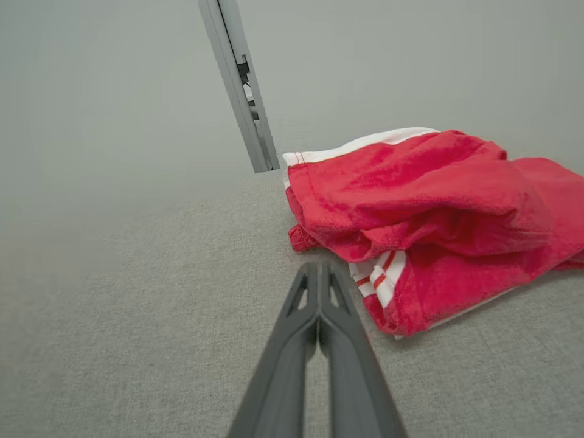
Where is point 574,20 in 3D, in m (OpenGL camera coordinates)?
(0.533, 0.377, -0.498)

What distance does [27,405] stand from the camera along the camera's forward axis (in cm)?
20.0

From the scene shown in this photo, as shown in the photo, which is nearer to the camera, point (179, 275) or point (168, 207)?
point (179, 275)

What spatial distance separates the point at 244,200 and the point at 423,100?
0.425 meters

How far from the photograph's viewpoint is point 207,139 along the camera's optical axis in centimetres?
58.6

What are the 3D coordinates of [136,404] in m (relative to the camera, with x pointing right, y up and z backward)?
(-0.092, -0.110, -0.179)

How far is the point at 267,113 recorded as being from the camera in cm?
55.5

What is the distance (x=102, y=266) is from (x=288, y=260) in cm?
18.9

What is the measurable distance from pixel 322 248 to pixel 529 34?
613mm

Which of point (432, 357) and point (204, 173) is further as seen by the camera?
point (204, 173)

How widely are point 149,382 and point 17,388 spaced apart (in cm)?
10.3

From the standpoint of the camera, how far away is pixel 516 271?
178 millimetres

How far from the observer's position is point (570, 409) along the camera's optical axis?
130 millimetres

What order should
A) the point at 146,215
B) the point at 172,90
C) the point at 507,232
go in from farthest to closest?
the point at 172,90 → the point at 146,215 → the point at 507,232

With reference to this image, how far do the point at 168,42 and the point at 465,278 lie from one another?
1.834 feet

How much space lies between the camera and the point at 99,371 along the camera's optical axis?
203mm

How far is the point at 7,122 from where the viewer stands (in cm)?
55.3

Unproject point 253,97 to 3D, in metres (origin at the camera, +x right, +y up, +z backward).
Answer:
(-0.069, 0.221, -0.545)

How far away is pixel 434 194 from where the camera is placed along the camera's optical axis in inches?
6.46

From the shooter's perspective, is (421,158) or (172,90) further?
(172,90)

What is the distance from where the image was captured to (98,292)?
0.270 meters

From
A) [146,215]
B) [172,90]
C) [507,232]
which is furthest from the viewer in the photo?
[172,90]

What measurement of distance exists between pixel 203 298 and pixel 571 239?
0.258m
